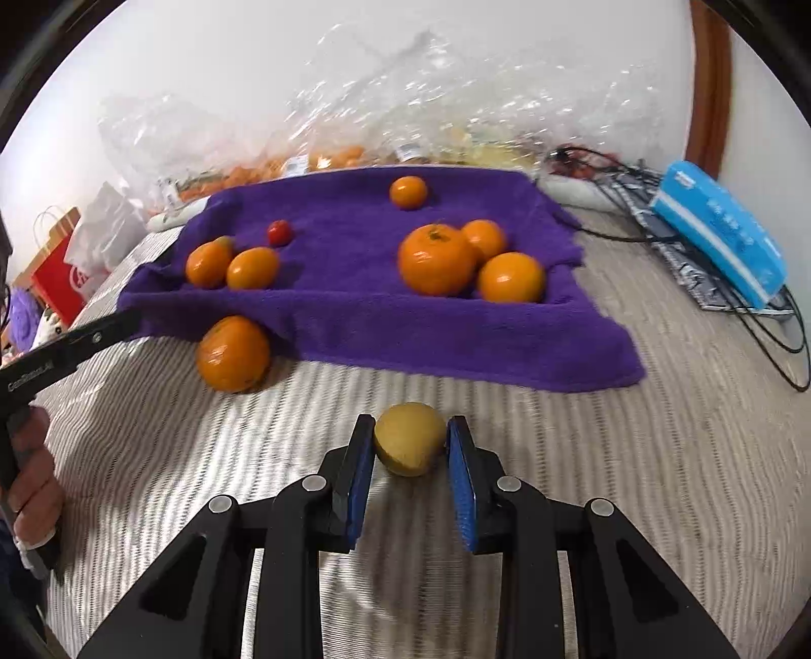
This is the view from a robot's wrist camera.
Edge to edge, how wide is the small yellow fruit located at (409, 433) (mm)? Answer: I'd say 25 mm.
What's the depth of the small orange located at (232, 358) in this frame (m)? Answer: Roughly 0.14 m.
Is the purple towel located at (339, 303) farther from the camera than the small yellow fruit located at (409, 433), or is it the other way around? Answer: I think the purple towel.
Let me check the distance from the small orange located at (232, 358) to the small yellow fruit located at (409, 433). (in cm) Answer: approx 10 cm
